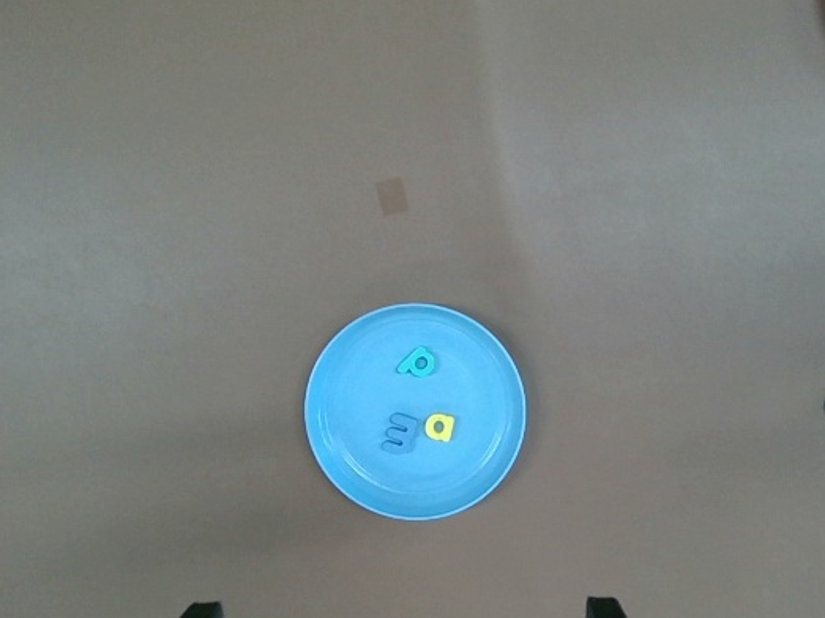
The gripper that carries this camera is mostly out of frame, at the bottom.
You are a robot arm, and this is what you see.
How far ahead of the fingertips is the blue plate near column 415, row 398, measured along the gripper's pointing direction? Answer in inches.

15.8

